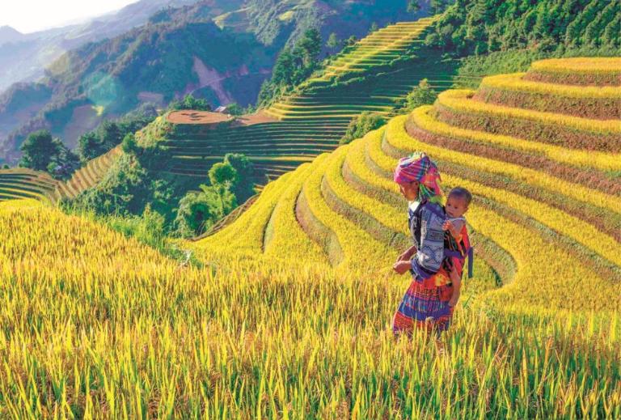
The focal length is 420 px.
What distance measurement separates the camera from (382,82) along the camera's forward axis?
5584cm

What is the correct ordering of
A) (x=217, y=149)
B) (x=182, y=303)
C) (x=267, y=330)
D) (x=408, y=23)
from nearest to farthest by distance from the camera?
(x=267, y=330)
(x=182, y=303)
(x=217, y=149)
(x=408, y=23)

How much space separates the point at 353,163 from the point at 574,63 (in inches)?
414

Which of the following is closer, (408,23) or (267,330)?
(267,330)

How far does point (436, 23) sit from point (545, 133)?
172ft

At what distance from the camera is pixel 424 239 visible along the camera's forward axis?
3.39 metres

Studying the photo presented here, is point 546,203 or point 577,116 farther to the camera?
point 577,116

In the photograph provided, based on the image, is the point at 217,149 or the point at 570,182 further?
the point at 217,149

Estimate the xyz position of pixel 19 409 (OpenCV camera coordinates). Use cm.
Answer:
(-160, 110, 230)

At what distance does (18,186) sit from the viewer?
5503cm

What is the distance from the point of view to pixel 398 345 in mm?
2994

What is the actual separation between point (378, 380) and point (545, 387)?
101 cm

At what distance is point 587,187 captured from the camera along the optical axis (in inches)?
528

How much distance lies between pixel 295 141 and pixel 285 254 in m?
35.4

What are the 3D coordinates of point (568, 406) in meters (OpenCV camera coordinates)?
(1.54, 1.17, 2.49)

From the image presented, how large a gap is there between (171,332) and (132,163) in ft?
175

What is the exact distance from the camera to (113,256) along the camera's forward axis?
633 centimetres

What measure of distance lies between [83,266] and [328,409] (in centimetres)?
435

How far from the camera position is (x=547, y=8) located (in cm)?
4588

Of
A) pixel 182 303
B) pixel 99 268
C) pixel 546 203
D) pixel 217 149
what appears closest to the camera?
pixel 182 303

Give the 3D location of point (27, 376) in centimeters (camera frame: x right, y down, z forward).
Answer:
(-187, 110, 276)

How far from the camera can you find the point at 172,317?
13.4 feet

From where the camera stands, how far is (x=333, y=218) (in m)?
17.4
